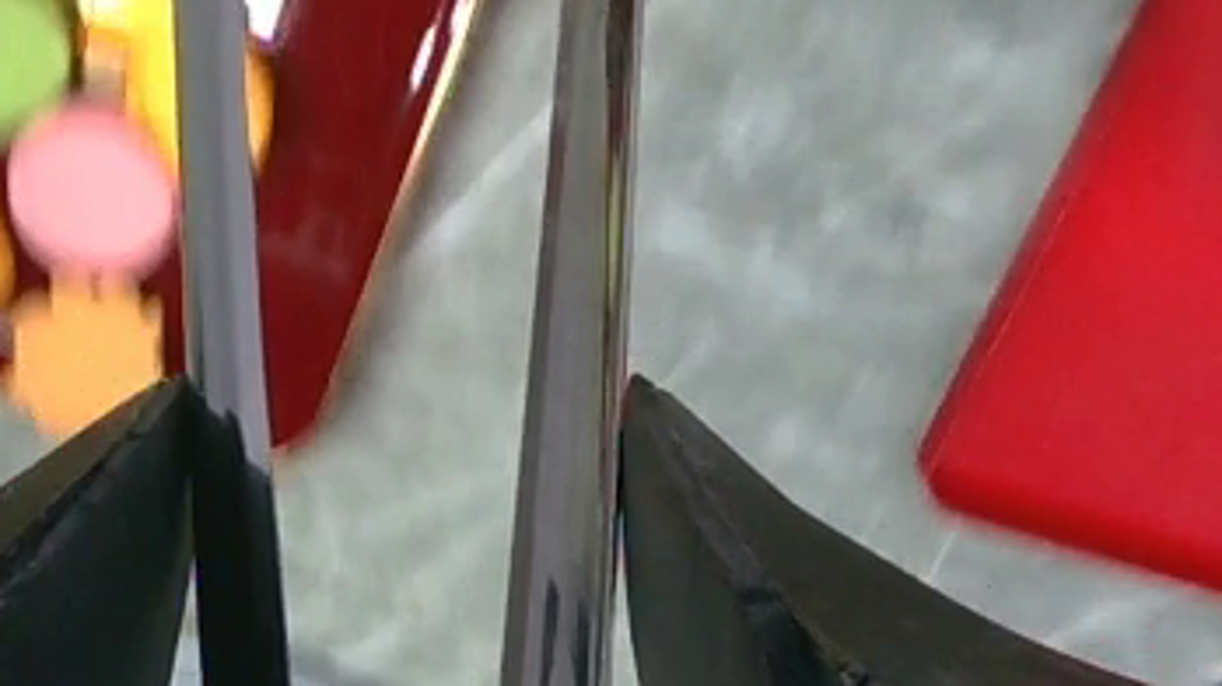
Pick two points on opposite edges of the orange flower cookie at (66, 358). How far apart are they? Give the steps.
True size ≈ 4.3 cm
Endpoints: (12, 358), (162, 358)
Apparent size = 162 - 12 = 150 px
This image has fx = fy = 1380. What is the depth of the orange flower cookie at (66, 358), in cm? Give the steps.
Distance = focal length * true size / apparent size = 1380 * 4.3 / 150 = 39.6 cm
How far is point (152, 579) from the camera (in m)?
0.13
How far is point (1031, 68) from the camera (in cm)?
33.8
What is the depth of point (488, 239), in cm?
37.0
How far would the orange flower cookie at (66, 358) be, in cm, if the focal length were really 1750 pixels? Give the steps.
Distance = focal length * true size / apparent size = 1750 * 4.3 / 150 = 50.2 cm
